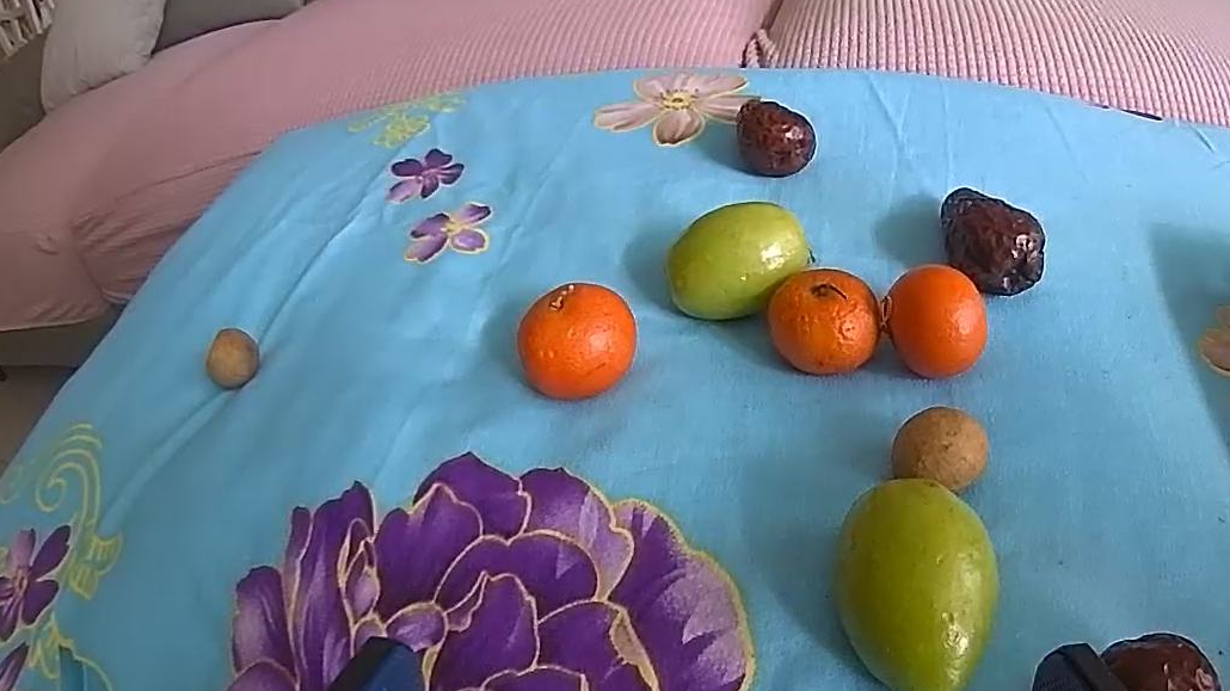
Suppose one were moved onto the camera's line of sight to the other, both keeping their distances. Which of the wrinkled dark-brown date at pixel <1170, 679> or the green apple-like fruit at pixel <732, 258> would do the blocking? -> The wrinkled dark-brown date.
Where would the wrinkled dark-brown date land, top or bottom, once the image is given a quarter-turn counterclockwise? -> Top.
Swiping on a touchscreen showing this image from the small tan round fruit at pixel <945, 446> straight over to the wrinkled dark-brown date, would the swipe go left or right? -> Right.
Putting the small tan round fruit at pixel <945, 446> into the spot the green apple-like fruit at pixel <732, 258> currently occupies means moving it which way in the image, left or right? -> Left.
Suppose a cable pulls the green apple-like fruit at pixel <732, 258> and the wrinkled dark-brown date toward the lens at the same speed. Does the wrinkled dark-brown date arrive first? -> Yes.
